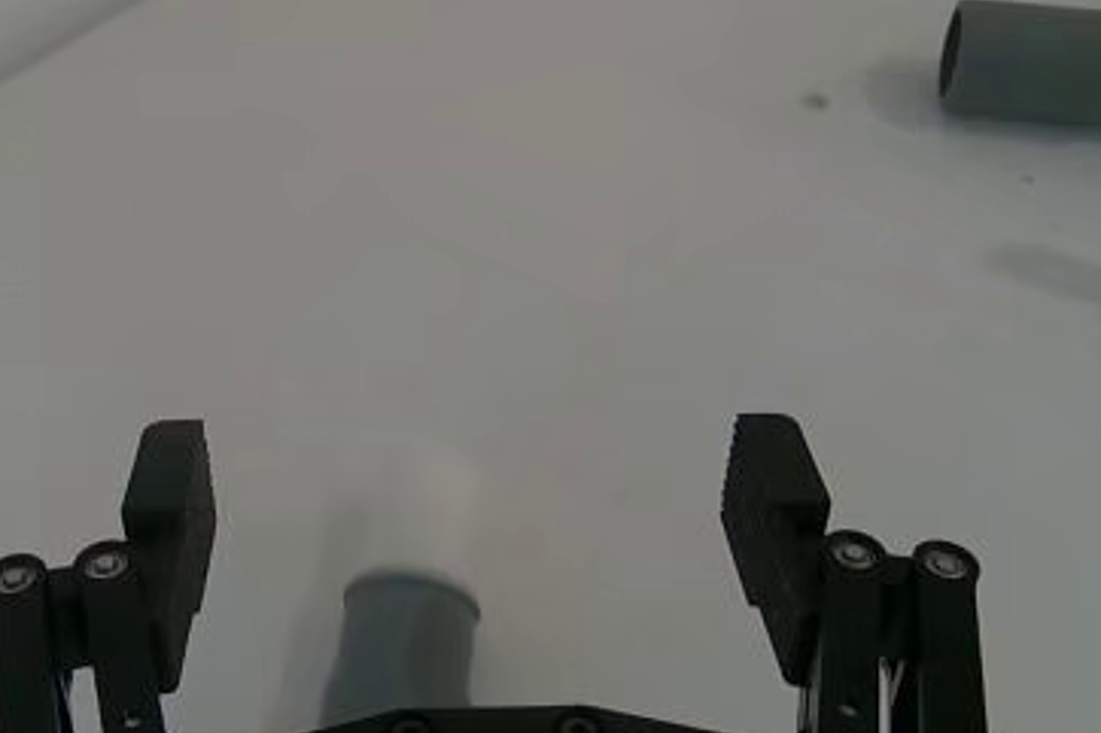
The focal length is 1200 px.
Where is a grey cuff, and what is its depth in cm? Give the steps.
Position in the image: (406, 640)
Opposite edges: (338, 644), (474, 660)
Apparent span = √((474 - 338)² + (660 - 644)²) = 137 px
True span ≈ 2.4 cm
Depth = focal length × true span / apparent span = 1200 × 2.4 / 137 = 21.0 cm
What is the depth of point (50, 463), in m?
0.236
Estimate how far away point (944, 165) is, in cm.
31.1
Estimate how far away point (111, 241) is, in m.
0.270
